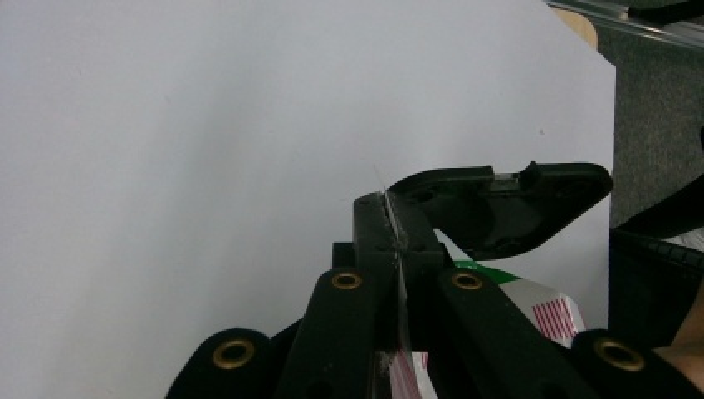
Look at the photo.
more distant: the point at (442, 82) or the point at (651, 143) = point at (651, 143)
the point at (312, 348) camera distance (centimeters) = 5.5
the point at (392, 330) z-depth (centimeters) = 8.1
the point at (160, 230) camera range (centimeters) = 25.3
